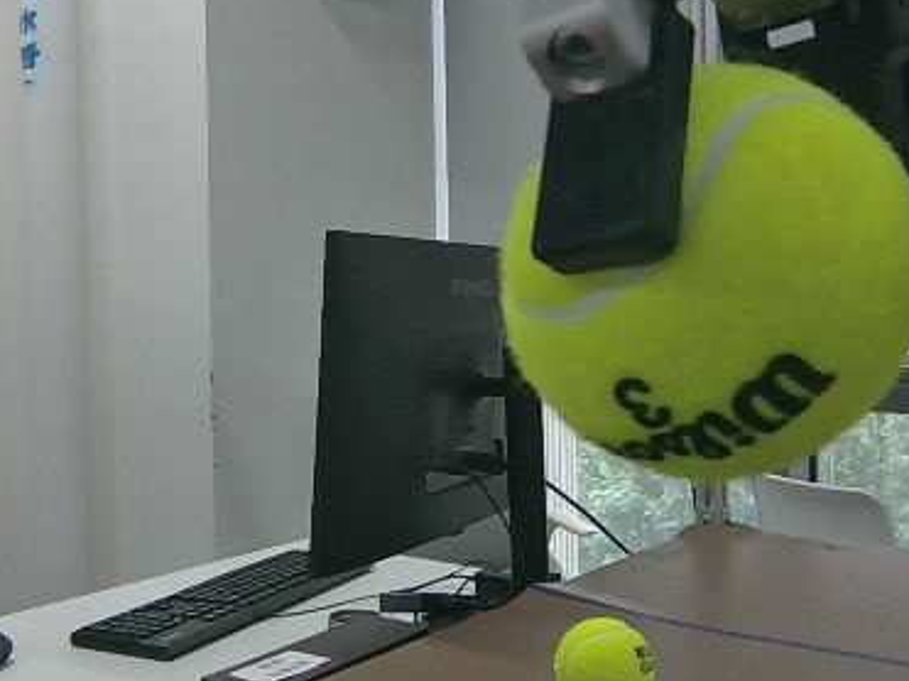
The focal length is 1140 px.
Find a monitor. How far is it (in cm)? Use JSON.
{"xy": [429, 417], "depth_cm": 119.0}
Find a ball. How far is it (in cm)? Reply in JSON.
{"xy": [719, 361], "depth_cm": 20.0}
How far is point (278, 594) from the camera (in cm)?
143.4
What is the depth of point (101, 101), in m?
2.532
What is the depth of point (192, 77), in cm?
238.6
